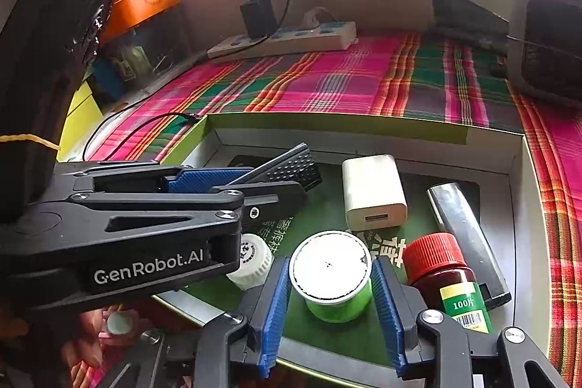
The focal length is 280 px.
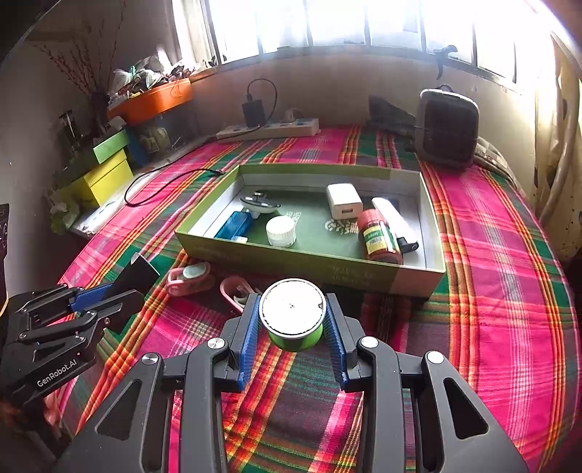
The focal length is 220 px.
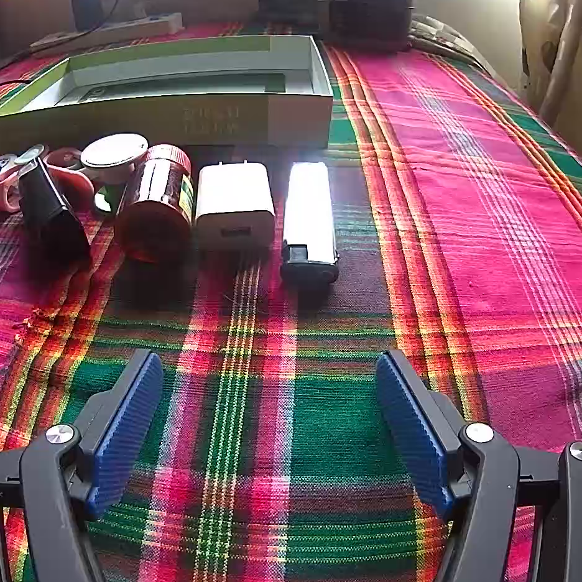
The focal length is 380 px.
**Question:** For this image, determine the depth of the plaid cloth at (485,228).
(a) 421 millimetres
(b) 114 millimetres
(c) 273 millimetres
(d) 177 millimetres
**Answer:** d

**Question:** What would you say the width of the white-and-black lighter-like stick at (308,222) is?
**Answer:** 22 millimetres

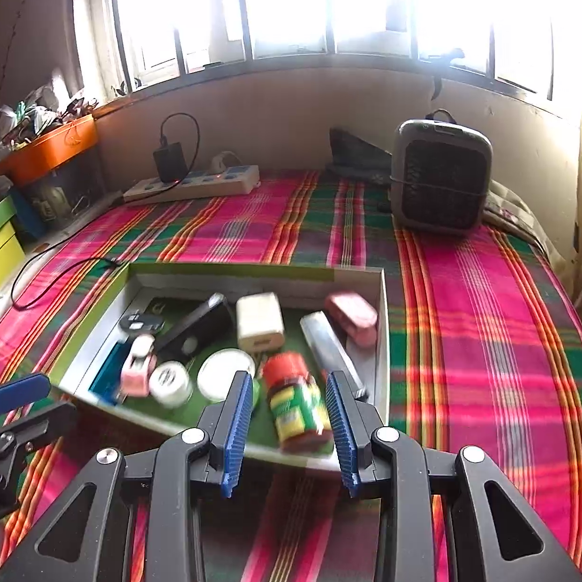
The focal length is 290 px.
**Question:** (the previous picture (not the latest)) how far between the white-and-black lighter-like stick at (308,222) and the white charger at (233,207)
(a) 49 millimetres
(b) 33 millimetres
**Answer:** b

